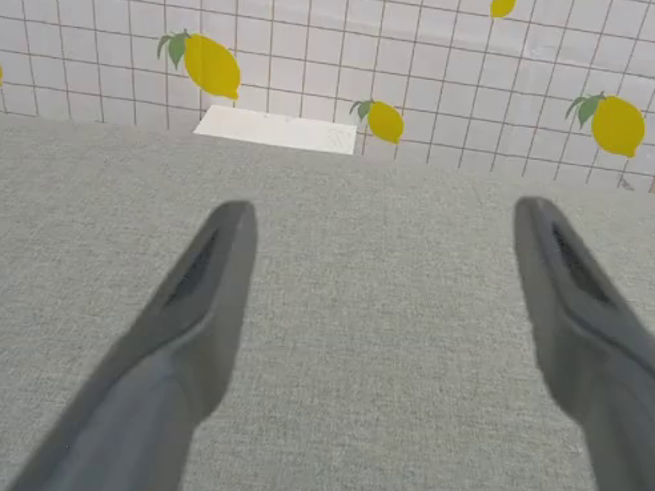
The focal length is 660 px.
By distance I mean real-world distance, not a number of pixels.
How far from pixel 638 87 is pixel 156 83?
0.710 m

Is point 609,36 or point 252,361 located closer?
point 252,361

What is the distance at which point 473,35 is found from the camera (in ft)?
2.883

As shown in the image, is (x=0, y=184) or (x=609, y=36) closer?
(x=0, y=184)

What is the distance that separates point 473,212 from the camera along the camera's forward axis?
0.396m

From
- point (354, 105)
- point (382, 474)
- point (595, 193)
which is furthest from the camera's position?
point (354, 105)

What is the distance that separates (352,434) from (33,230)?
20.1 centimetres

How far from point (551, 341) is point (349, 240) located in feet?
0.857

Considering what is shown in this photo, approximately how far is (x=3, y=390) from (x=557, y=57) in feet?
2.736

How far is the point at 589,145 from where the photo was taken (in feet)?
3.149

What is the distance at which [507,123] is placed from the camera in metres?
0.953

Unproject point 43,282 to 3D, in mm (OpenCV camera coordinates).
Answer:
(-132, 16, 310)

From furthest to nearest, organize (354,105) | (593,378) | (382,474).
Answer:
(354,105) > (382,474) > (593,378)

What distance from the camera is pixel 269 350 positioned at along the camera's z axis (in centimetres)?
28.5

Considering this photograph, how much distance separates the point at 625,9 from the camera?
0.837 meters

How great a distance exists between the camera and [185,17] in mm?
907

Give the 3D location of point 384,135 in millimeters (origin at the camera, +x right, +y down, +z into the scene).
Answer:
(86, -171, 985)

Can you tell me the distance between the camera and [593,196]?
1.447 feet

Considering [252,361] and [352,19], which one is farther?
[352,19]

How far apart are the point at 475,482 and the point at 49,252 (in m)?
0.225

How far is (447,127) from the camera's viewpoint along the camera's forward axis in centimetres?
96.6

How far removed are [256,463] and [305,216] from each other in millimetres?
164

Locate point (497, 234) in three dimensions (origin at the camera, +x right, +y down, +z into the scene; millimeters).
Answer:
(99, -7, 376)
